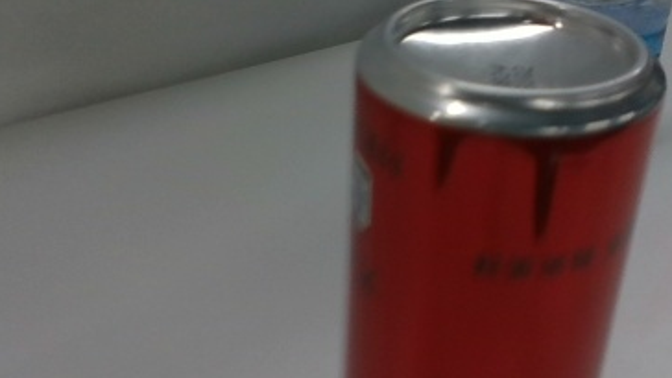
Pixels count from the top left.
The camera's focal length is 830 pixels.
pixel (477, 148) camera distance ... 134 millimetres.
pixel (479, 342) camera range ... 156 millimetres.
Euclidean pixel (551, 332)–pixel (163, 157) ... 269 millimetres.
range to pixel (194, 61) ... 479 millimetres.
